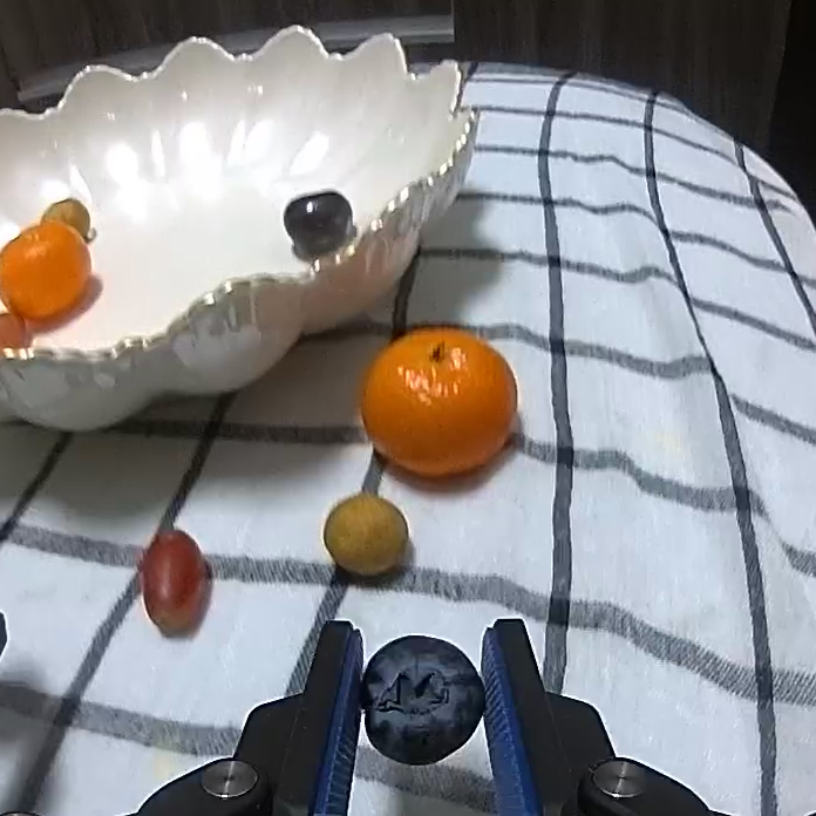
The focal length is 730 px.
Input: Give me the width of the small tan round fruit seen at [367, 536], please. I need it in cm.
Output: about 2.2cm
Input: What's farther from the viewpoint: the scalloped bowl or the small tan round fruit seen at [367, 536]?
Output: the scalloped bowl
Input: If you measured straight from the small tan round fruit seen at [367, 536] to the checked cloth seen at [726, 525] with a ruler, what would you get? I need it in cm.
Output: about 10.0cm
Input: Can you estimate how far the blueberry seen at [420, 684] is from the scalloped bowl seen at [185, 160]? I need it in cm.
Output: about 34.5cm
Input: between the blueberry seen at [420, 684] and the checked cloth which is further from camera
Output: the checked cloth
